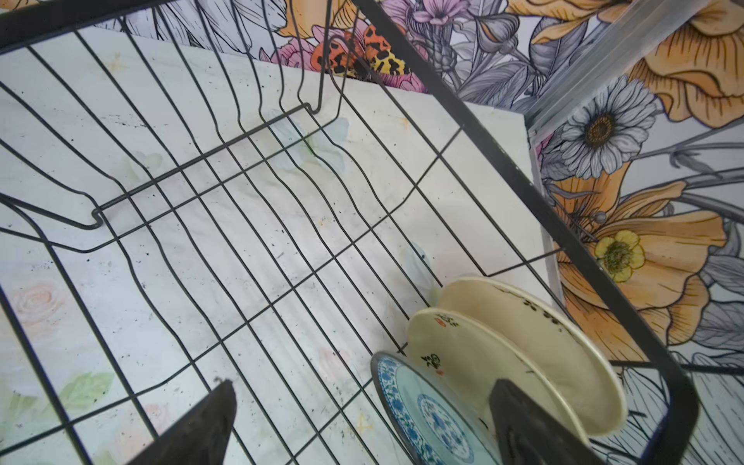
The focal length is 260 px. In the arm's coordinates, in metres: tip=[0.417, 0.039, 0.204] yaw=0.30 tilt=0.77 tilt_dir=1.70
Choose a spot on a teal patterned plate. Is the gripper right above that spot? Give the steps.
Teal patterned plate: at (427, 410)
Where the gripper would land: (332, 353)
Offset right in the image ≈ 0.077 m
Offset up in the image ≈ -0.039 m
Image right, in the arm's axes = (cos(yaw), sin(yaw)) = (cos(0.30), sin(0.30)) = (0.955, 0.296)
Image up, in the arm's axes = (-sin(yaw), cos(yaw)) = (-0.296, 0.955)
Move = offset right × image right + offset up × image up = 0.077 × (0.955, 0.296) + (-0.039) × (-0.296, 0.955) = (0.085, -0.014) m
Target = tip + move = (0.417, 0.039) + (0.085, -0.014) = (0.502, 0.025) m
Length of the move = √(0.085² + (-0.014)²) = 0.086 m
Lined up (within 0.02 m)? 0.086 ≥ 0.02, so no
